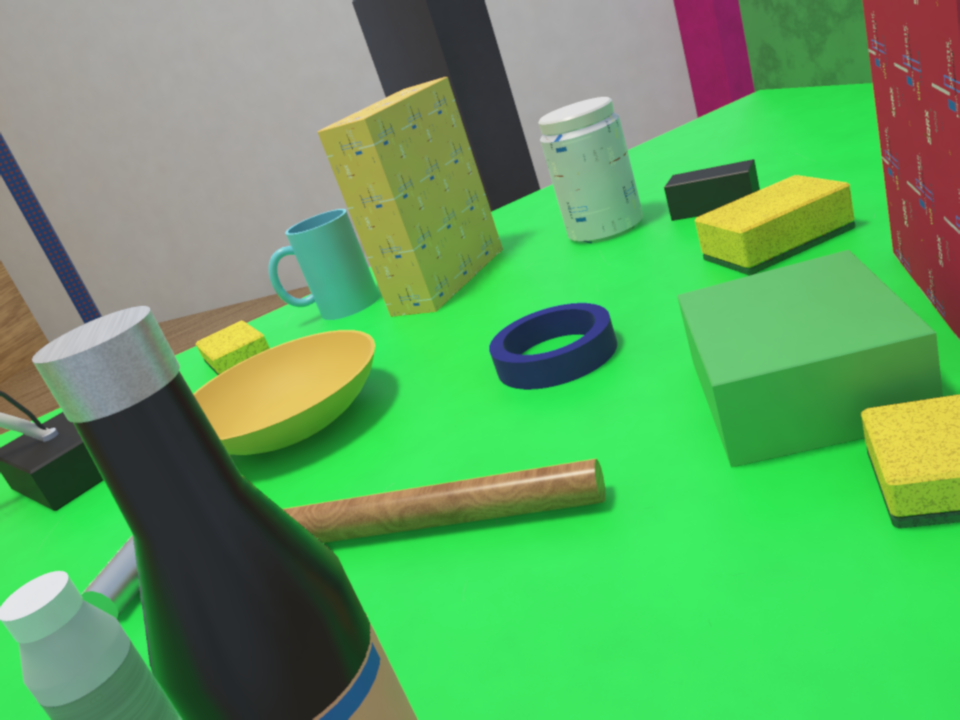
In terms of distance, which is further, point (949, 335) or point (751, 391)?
point (949, 335)

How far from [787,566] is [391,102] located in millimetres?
612

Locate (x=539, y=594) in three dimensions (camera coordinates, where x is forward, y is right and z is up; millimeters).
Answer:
(417, 30, -119)

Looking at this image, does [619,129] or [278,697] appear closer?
[278,697]

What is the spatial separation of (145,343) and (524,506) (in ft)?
0.986

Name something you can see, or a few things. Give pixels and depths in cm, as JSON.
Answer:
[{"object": "jar", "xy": [591, 170], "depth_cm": 84.1}, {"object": "box", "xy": [709, 188], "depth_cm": 83.2}]

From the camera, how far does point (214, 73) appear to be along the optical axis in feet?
11.776

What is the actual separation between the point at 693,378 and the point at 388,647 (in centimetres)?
27.5

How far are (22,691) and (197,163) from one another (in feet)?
12.007

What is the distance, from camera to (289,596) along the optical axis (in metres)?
0.223

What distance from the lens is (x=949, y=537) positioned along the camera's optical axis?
14.36 inches

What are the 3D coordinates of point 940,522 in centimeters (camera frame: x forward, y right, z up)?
(37.2, 20.9, -7.4)

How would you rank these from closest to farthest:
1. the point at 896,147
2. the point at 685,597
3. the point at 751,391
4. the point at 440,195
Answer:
1. the point at 685,597
2. the point at 751,391
3. the point at 896,147
4. the point at 440,195

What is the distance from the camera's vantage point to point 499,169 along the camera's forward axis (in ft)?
6.228

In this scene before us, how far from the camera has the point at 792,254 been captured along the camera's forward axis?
0.686m

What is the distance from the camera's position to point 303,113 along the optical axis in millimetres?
3587

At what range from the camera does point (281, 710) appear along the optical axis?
0.729 ft

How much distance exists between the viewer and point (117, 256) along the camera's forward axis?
4153 mm
